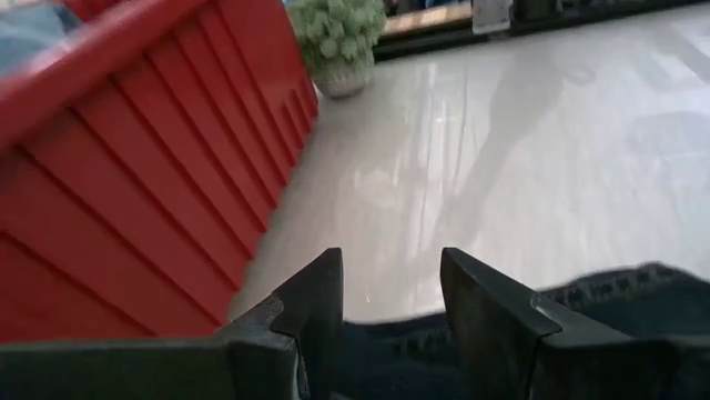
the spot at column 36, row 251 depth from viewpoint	157 mm
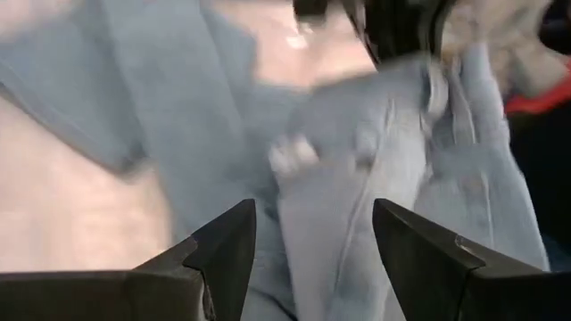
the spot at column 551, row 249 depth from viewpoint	578 mm
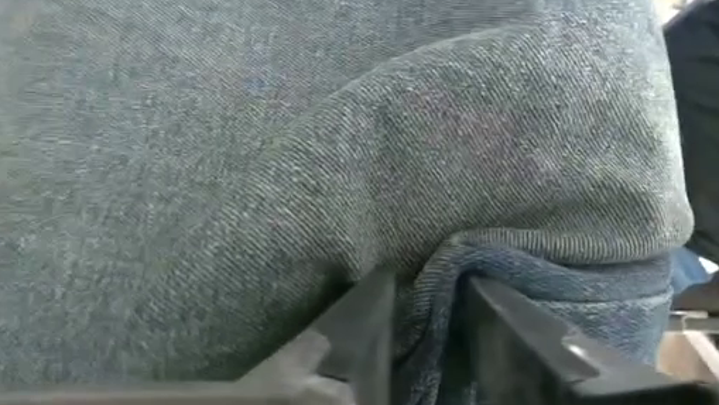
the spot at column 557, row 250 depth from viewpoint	94 mm
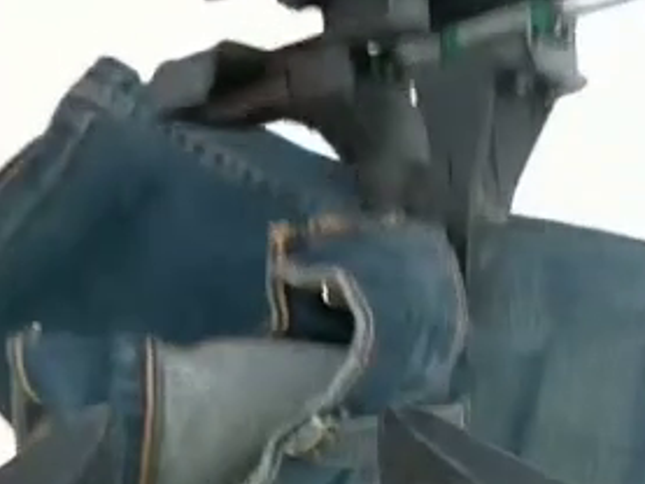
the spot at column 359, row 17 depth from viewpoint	221 mm
